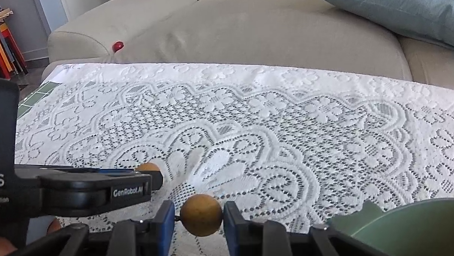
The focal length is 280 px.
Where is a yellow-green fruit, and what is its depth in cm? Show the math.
Pixel: (200, 215)
Opposite edges: (201, 194), (201, 236)
Size in pixels = 236 - 194 = 42 px
Actual size: about 2.2 cm
Depth = focal length * actual size / size in pixels = 280 * 2.2 / 42 = 14.7 cm
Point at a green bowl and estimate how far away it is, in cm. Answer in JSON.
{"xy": [423, 243], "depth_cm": 11.8}
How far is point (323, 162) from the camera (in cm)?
26.5
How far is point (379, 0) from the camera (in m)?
0.47
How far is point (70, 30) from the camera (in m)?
0.78
